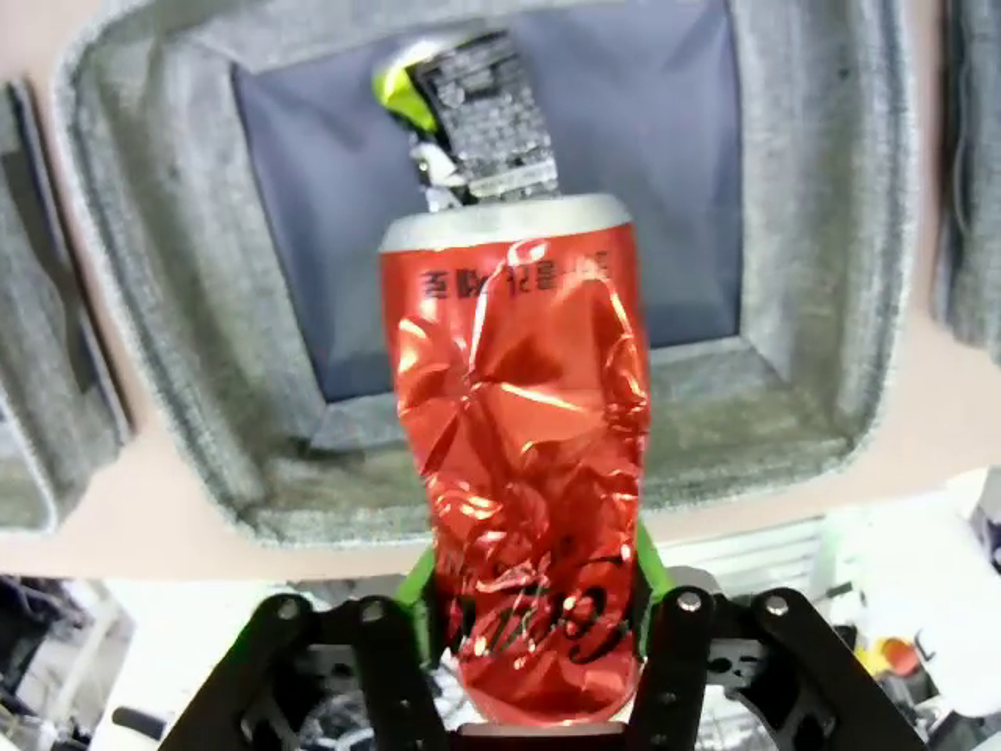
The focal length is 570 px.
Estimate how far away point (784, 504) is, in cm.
32.2
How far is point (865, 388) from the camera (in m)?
0.201
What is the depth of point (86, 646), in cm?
182.5
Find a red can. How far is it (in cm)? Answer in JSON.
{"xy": [512, 298], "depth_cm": 9.0}
